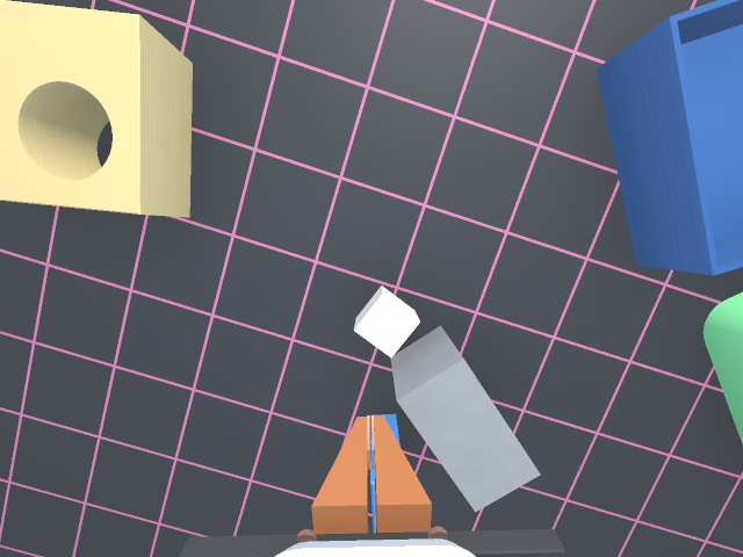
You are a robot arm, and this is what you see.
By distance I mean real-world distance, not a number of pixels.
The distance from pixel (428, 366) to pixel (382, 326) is 2.9 cm.
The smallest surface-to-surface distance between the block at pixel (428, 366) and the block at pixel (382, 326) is 0.8 cm.
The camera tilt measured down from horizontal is 81 degrees.
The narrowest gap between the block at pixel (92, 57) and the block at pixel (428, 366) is 13.7 cm.
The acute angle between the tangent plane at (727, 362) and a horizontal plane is 90 degrees.
